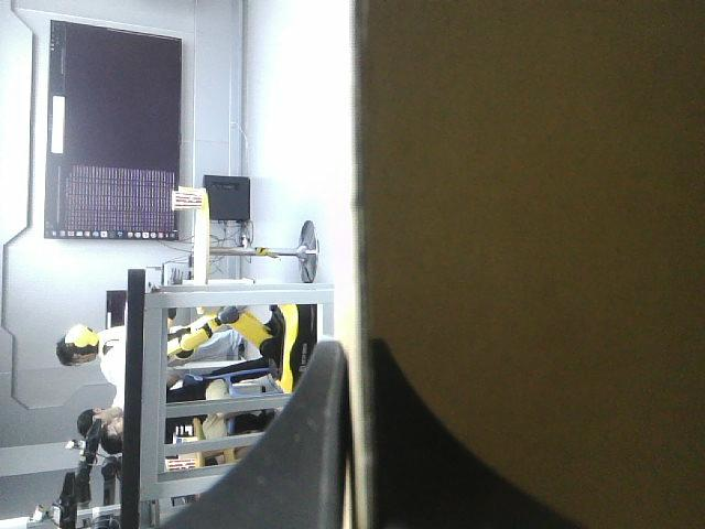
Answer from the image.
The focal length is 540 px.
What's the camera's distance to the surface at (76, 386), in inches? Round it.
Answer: 201 inches
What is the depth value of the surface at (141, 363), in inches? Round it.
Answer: 63 inches
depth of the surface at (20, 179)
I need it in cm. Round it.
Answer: 510 centimeters
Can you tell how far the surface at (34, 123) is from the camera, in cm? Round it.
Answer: 511 centimeters
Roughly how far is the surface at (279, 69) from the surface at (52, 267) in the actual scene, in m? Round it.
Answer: 2.83 meters
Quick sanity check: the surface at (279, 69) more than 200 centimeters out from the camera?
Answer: yes
